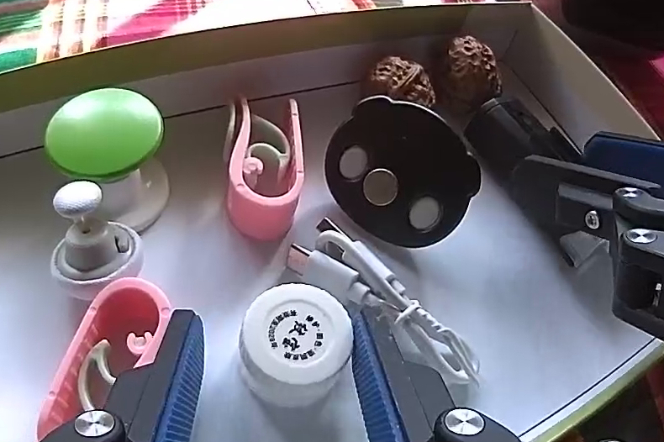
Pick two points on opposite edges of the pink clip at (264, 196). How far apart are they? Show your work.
Actual span ≈ 3.8 cm
Edges: (264, 119), (264, 239)
Apparent span = 239 − 119 = 120 px
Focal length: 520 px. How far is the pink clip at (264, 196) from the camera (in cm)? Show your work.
Depth = focal length × actual span ÷ apparent span = 520 × 3.8 ÷ 120 = 16.5 cm
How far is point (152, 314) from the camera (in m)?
0.123
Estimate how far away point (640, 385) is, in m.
0.134
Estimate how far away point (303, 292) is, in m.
0.125
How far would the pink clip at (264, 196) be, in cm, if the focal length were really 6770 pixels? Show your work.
Depth = focal length × actual span ÷ apparent span = 6770 × 3.8 ÷ 120 = 214.4 cm
